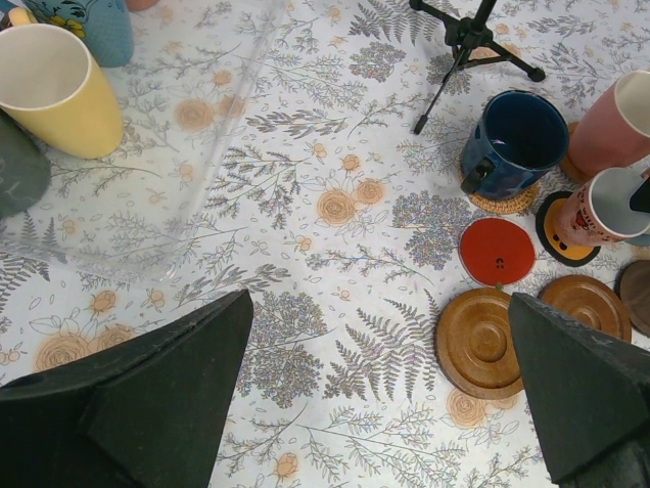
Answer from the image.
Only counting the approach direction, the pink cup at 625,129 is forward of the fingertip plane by 28.6 cm.
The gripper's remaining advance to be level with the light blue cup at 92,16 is 33.2 cm.
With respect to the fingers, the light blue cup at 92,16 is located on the left.
